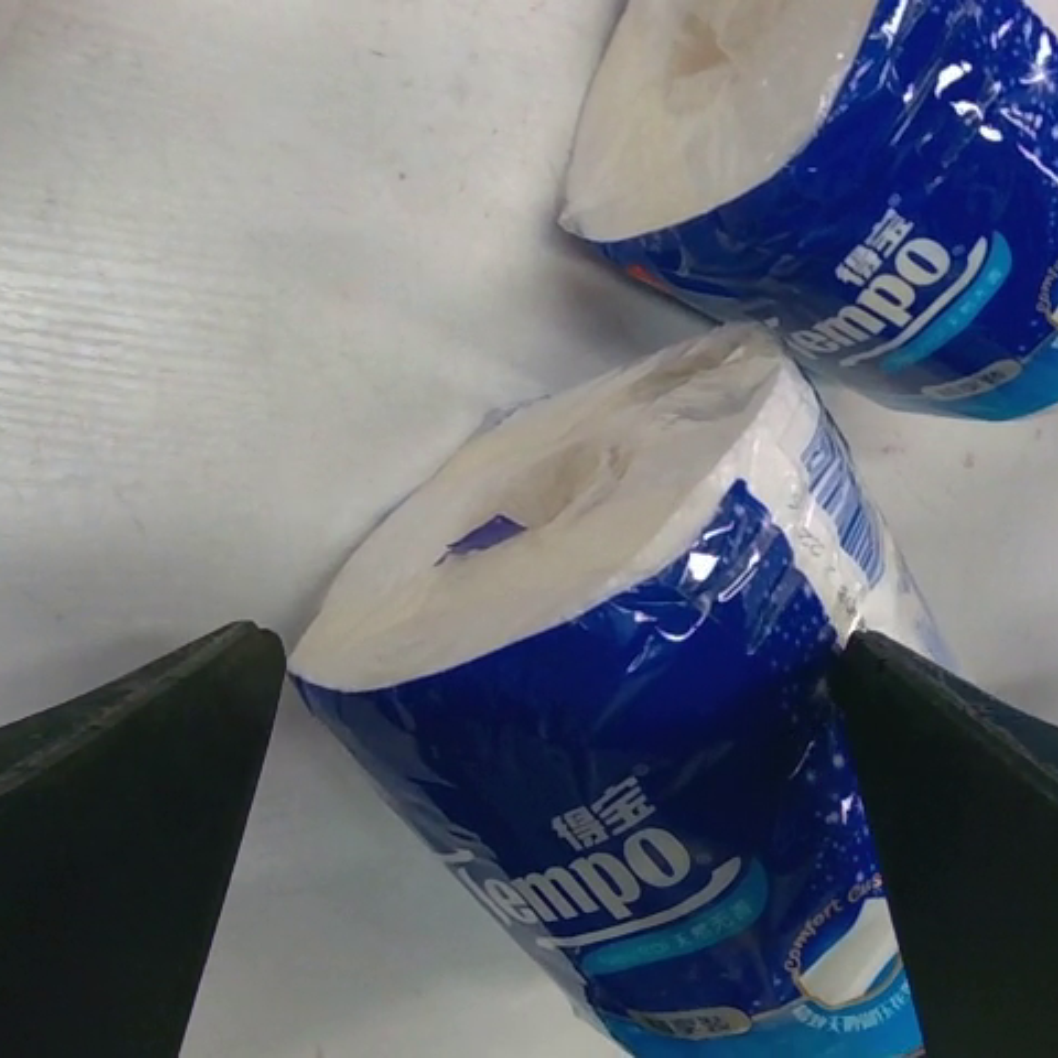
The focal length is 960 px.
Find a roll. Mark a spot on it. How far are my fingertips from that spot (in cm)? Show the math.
Where the fingertips would meet: at (554, 649), depth: about 14.9 cm
Roll: at (596, 607), depth: about 13.1 cm
Forward = object depth - fingertip depth = 13.1 - 14.9 = -1.8 cm
Right of the fingertips: about 0.6 cm
Down from the fingertips: about -0.8 cm
Straight-line distance = sqrt(forward^2 + right^2 + down^2) = sqrt((-1.8)^2 + 0.6^2 + (-0.8)^2) = 2.1 cm
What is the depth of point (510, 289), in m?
0.233
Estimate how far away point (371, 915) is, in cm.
22.1
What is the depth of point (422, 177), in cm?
21.9
